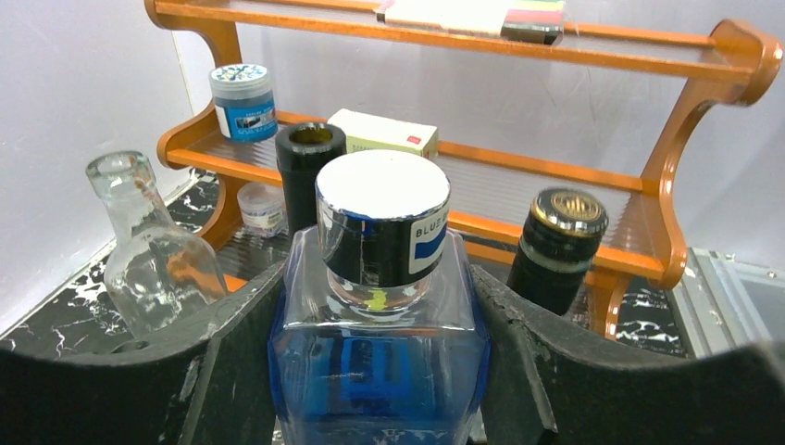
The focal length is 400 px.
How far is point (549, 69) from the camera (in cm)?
47.4
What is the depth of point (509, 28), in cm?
30.0
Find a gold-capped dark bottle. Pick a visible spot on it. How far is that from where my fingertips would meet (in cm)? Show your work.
Where the fingertips would meet: pixel (378, 274), depth ≈ 14.9 cm
Gold-capped dark bottle: pixel (560, 246), depth ≈ 15.0 cm
Forward = object depth - fingertip depth = 15.0 - 14.9 = 0.1 cm
Right of the fingertips ≈ 6.8 cm
Down from the fingertips ≈ -1.0 cm
Straight-line distance = √(forward² + right² + down²) = √(0.1² + 6.8² + (-1.0)²) = 6.9 cm
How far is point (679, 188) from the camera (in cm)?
51.4
